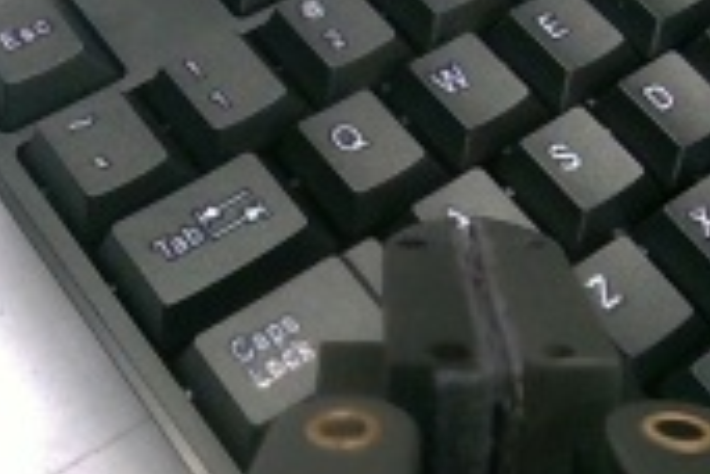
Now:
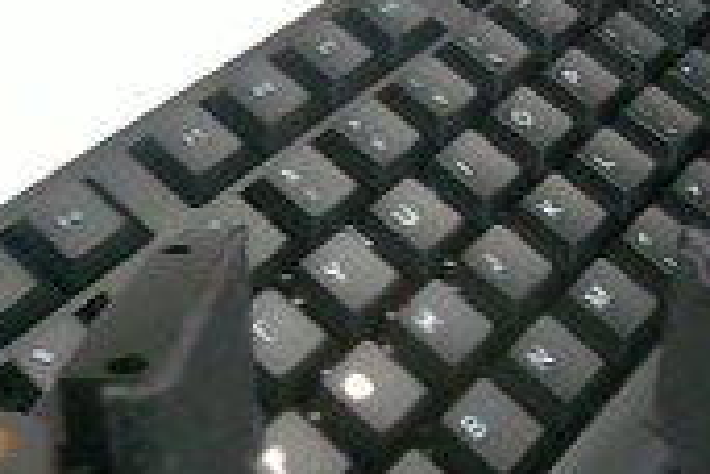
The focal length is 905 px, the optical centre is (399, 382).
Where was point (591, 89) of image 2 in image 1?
out of view
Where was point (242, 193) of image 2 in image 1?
out of view
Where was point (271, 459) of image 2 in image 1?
out of view
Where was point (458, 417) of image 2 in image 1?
out of view
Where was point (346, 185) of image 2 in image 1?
out of view
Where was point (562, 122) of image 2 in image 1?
out of view
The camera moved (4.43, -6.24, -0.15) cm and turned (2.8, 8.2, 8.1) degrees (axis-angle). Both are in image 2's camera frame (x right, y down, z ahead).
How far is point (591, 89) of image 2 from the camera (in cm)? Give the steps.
In image 1: out of view, so can't triangulate
Depth ≈ 19.5 cm
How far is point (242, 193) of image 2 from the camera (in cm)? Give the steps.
In image 1: out of view, so can't triangulate
Depth ≈ 17.1 cm
